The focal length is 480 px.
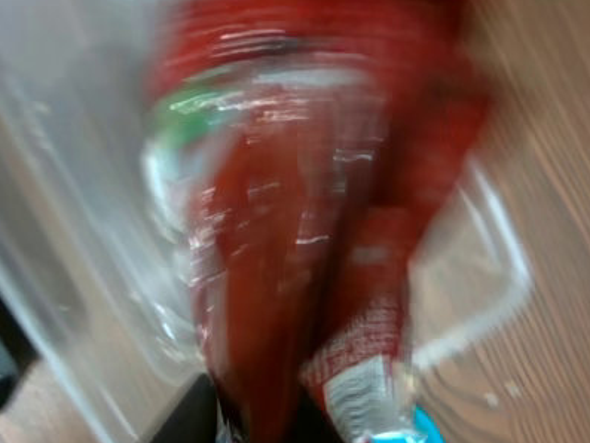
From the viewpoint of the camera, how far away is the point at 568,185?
30.4 centimetres

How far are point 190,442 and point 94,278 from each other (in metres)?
0.25

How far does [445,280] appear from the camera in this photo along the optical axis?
30.6 centimetres

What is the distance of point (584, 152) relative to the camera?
30.2cm

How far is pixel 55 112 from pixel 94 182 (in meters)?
0.05

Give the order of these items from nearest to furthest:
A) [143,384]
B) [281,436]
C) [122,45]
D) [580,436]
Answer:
[281,436] → [122,45] → [143,384] → [580,436]

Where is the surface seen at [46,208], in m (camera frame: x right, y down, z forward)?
(-0.151, -0.008, 0.280)

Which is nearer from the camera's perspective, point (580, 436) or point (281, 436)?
point (281, 436)

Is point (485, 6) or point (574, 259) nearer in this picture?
point (485, 6)

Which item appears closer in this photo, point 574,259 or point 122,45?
point 122,45

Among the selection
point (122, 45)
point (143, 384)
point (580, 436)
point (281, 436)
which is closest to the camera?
point (281, 436)

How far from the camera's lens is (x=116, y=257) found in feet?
0.94

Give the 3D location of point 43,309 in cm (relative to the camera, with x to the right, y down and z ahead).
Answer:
(-15.7, 5.5, 28.7)

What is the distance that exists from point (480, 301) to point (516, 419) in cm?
8.5

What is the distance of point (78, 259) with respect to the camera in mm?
285

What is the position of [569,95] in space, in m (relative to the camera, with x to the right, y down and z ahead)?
(0.160, -0.073, 0.297)

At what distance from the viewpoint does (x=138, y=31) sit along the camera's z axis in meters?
0.27

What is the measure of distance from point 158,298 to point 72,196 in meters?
0.08

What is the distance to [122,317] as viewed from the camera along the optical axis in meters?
0.29

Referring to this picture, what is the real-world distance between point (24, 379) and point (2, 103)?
0.17m

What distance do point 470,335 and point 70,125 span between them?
276 mm

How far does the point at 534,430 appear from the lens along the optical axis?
1.062 feet

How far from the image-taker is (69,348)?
0.29 meters
